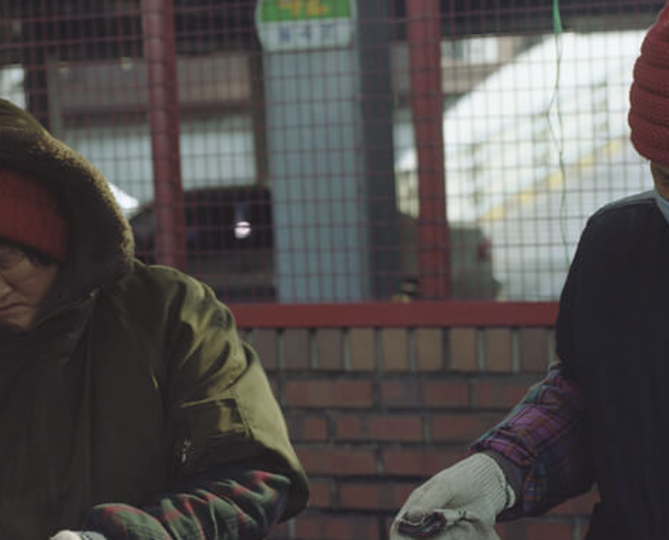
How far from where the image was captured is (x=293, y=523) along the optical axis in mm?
4889

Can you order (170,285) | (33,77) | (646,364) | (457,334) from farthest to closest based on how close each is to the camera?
(33,77) > (457,334) > (170,285) > (646,364)

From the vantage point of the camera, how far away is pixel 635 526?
7.27ft

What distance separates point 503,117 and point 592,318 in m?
3.02

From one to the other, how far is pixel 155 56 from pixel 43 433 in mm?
2715

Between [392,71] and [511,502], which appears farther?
[392,71]

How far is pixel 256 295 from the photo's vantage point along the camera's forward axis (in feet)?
20.1

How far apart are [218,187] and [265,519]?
6533 millimetres

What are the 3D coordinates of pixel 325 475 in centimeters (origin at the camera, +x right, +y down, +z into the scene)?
(-3, 73, 483)

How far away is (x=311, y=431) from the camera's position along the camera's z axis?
4823mm

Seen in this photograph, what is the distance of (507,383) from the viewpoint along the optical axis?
4.62 metres

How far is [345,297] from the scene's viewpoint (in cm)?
501

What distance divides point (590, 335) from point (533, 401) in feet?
0.63

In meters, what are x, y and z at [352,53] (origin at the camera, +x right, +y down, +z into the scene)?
(0.06, -0.78, 4.97)

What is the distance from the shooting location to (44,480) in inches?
98.1

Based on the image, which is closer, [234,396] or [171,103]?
[234,396]

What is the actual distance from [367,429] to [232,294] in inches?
59.2

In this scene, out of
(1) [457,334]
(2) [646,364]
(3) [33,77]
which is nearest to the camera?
(2) [646,364]

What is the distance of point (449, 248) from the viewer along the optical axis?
4.74m

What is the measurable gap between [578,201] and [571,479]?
10.5 ft

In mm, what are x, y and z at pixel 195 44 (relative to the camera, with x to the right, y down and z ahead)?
(-926, -1497, 9234)

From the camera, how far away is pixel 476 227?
786cm

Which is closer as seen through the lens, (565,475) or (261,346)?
(565,475)
